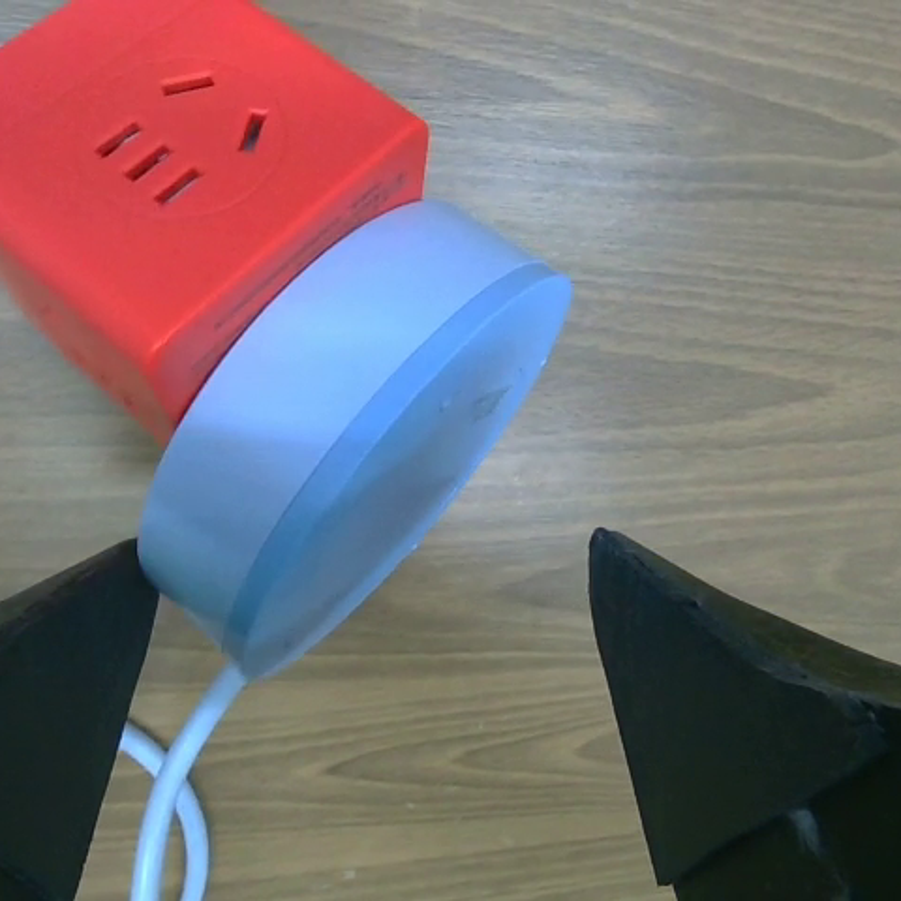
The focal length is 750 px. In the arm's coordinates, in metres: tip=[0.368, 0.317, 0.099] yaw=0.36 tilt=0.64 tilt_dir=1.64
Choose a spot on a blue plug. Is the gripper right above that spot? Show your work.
Blue plug: pixel (338, 451)
Spot straight below the gripper: (371, 552)
Gap right in the image: about -0.010 m
Gap up in the image: about 0.030 m
Image right, in the arm's axes = (cos(yaw), sin(yaw)) = (cos(0.36), sin(0.36)) = (0.936, 0.352)
Image up, in the arm's axes = (-sin(yaw), cos(yaw)) = (-0.352, 0.936)
Move = gap right * image right + gap up * image up = -0.010 * (0.936, 0.352) + 0.030 * (-0.352, 0.936) = (-0.020, 0.025) m
Target = tip + move = (0.368, 0.317) + (-0.020, 0.025) = (0.348, 0.342) m
Distance to move = sqrt((-0.020)^2 + 0.025^2) = 0.032 m
Lined up (within 0.02 m)? 0.032 >= 0.02, so no
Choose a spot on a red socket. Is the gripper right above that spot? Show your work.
Red socket: pixel (152, 169)
Spot straight below the gripper: (371, 552)
Gap right in the image: about -0.034 m
Gap up in the image: about 0.069 m
Image right, in the arm's axes = (cos(yaw), sin(yaw)) = (cos(0.36), sin(0.36)) = (0.936, 0.352)
Image up, in the arm's axes = (-sin(yaw), cos(yaw)) = (-0.352, 0.936)
Move = gap right * image right + gap up * image up = -0.034 * (0.936, 0.352) + 0.069 * (-0.352, 0.936) = (-0.056, 0.053) m
Target = tip + move = (0.368, 0.317) + (-0.056, 0.053) = (0.312, 0.370) m
Distance to move = sqrt((-0.056)^2 + 0.053^2) = 0.077 m
Lined up (within 0.02 m)? 0.077 >= 0.02, so no
